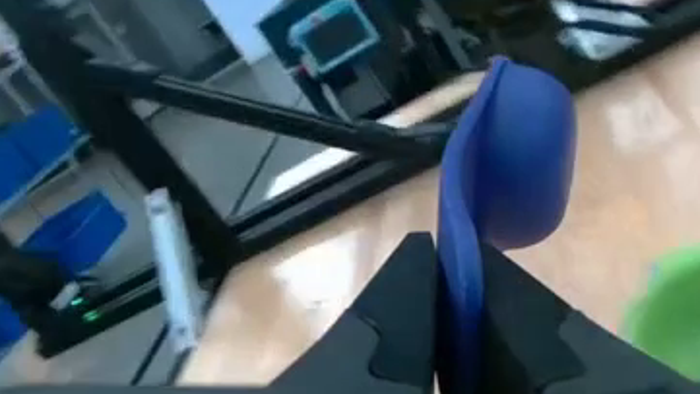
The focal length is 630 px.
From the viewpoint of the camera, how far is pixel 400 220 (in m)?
0.498

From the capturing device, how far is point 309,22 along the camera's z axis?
243.8 cm

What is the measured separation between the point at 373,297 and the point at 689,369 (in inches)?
6.05

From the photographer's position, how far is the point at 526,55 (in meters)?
0.490

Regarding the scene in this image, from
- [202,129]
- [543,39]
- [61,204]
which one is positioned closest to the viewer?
[543,39]

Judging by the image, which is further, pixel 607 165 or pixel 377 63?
pixel 377 63

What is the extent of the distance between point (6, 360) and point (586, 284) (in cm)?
334.3

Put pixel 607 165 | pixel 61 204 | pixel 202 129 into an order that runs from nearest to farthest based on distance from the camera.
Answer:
pixel 607 165
pixel 61 204
pixel 202 129

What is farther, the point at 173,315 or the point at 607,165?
the point at 173,315

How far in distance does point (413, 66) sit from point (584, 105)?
2.169 meters

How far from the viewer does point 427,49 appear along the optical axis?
2.541 metres

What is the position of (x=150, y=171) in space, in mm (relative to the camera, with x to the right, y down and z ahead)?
(-184, -24, 585)

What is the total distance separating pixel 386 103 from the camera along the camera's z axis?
8.634 feet

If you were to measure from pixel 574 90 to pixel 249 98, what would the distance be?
0.275m

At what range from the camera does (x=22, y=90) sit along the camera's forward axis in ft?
11.881

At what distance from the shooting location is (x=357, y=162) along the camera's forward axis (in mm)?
591

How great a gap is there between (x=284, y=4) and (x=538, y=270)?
2.312 metres

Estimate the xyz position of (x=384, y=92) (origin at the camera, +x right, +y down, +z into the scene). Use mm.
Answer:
(147, -442, 2611)

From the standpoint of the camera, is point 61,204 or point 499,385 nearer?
point 499,385

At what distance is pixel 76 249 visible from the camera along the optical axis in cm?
337.0

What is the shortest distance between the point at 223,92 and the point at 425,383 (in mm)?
515

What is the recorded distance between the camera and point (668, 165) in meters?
0.358

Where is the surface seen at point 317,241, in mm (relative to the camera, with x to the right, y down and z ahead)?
(-29, 38, 559)
